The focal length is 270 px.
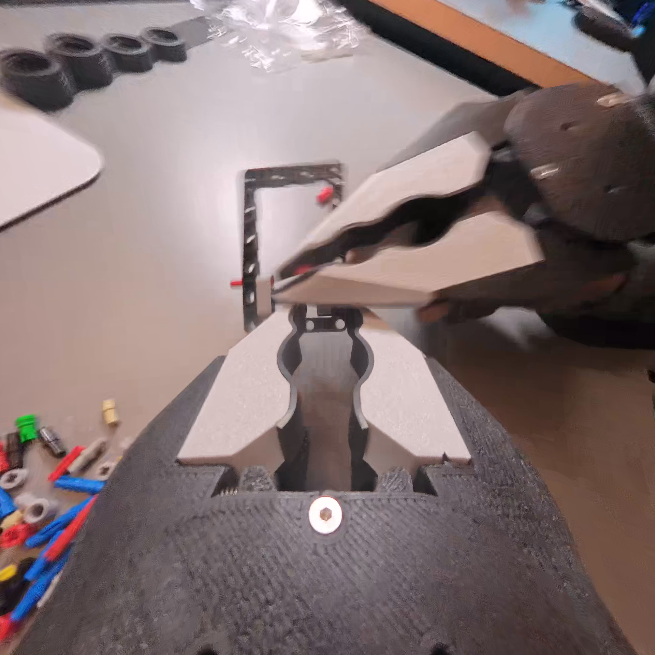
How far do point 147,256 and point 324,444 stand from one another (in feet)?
0.562

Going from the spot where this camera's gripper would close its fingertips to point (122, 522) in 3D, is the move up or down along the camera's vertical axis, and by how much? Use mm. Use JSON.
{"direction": "down", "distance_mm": 52}

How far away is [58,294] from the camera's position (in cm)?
16.6

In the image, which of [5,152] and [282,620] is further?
[5,152]

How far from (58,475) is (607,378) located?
354 mm

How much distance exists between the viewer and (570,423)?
0.192m

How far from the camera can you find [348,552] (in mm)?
46

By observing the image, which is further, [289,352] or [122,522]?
[289,352]

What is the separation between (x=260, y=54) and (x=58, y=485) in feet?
1.512

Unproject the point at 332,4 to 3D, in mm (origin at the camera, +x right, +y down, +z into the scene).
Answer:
(7, -442, 376)

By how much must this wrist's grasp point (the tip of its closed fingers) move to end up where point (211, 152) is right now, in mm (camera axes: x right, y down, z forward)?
(-104, -143, 94)

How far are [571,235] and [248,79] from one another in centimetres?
37.2

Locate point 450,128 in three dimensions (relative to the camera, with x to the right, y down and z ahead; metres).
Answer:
(0.053, -0.085, 0.118)

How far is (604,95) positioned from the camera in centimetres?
10.8

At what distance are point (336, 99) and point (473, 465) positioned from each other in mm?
406

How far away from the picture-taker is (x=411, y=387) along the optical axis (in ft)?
0.270

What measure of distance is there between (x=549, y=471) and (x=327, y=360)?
6.15 inches

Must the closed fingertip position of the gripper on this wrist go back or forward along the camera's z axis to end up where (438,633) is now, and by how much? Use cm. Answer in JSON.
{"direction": "back", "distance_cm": 11.5}

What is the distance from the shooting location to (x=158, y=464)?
0.203 ft

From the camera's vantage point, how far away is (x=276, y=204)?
23.4 centimetres

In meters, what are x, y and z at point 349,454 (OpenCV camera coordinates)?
(0.012, 0.073, 0.157)

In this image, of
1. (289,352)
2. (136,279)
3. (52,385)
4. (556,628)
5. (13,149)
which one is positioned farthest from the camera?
(13,149)

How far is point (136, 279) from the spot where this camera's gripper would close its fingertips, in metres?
0.129

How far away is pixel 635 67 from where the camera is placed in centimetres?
52.7

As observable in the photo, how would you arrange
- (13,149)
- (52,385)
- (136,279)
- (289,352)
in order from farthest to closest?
(13,149), (136,279), (52,385), (289,352)

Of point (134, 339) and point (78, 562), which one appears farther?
point (134, 339)

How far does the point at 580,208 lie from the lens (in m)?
0.100
